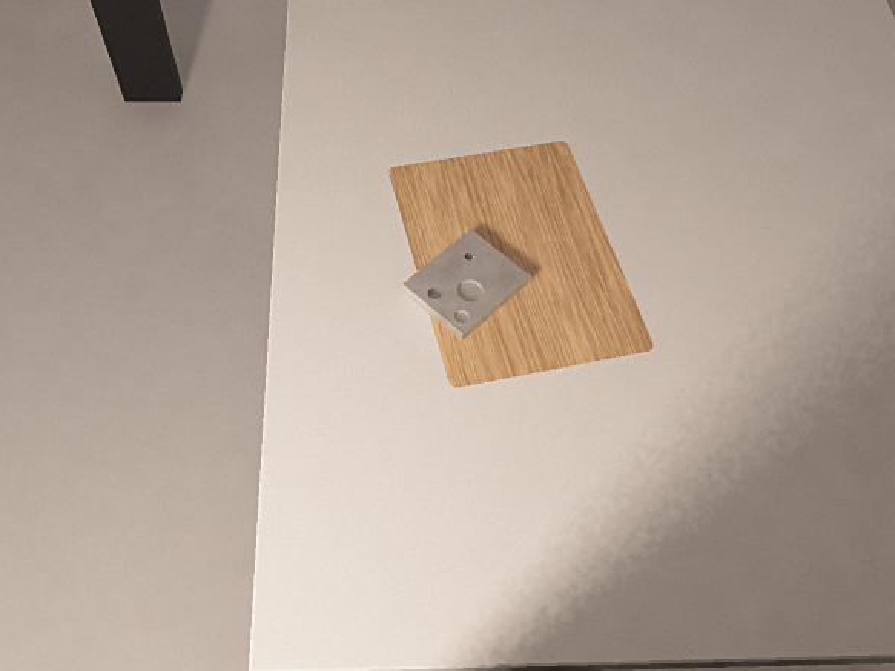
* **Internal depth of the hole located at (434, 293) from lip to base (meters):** 0.01
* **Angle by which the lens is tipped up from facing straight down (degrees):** 32
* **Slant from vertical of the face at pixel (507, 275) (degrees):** 90
